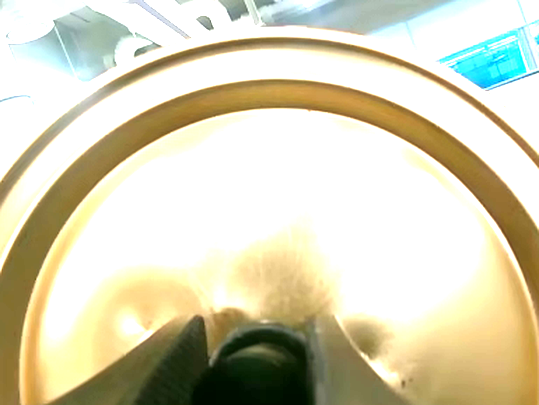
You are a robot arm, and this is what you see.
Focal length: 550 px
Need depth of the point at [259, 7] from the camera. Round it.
5.3 metres
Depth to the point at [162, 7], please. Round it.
3.3 metres
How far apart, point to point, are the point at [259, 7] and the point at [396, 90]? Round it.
5.5 metres
